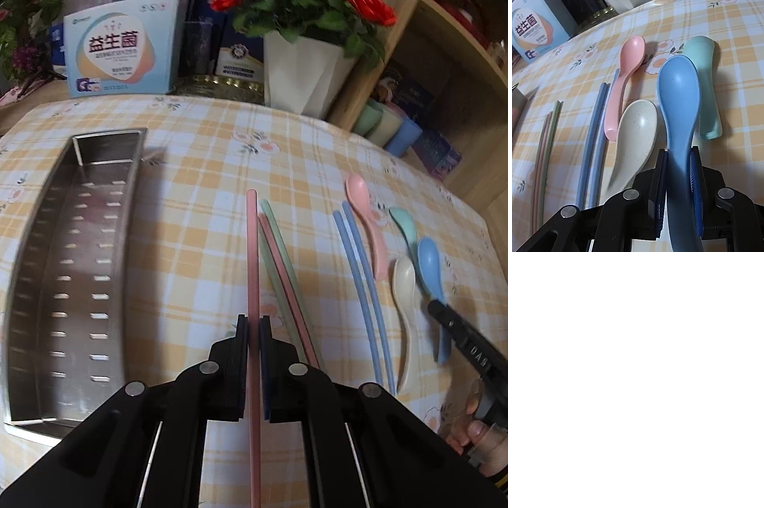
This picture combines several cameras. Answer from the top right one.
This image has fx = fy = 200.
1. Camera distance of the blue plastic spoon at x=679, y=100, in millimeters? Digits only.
139
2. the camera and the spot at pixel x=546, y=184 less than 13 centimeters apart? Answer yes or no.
No.
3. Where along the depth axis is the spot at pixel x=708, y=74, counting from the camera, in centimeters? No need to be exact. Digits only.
17
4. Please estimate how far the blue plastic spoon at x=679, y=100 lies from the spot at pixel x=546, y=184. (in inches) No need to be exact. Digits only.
7
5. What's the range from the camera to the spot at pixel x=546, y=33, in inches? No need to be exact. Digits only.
23
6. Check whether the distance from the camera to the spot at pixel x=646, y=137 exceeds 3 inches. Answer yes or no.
Yes.
